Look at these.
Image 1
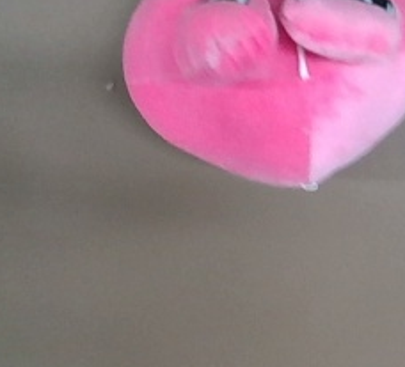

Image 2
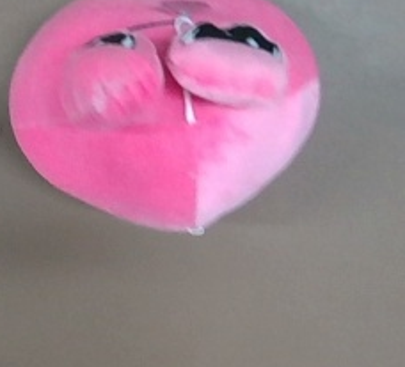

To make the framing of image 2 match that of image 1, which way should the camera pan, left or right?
left
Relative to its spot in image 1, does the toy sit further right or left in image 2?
left
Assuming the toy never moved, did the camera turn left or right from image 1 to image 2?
right
